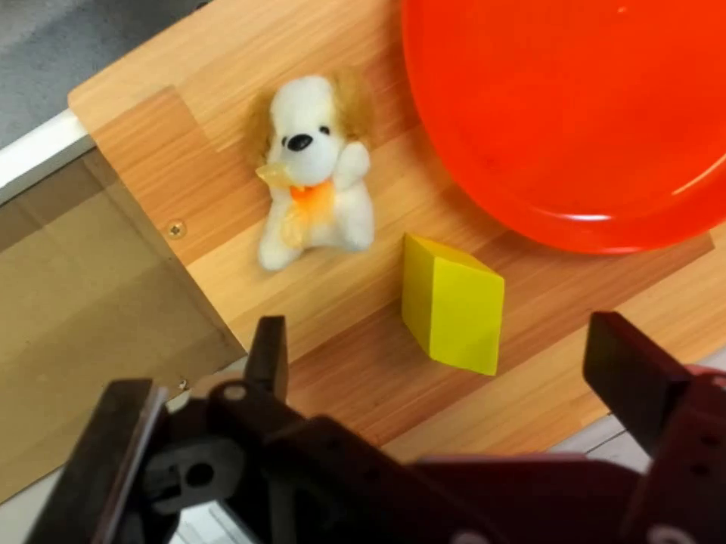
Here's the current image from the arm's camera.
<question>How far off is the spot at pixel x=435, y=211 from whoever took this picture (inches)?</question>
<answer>Around 8.9 in.</answer>
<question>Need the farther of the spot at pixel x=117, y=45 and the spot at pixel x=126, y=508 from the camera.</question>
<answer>The spot at pixel x=117, y=45.</answer>
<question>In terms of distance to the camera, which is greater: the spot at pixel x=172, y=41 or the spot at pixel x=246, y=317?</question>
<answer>The spot at pixel x=246, y=317.</answer>
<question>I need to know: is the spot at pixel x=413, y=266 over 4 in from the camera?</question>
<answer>Yes.</answer>
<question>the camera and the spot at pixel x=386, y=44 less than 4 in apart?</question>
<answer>No.</answer>
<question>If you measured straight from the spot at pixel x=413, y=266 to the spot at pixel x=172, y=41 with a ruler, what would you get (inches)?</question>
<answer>Around 4.7 in.</answer>
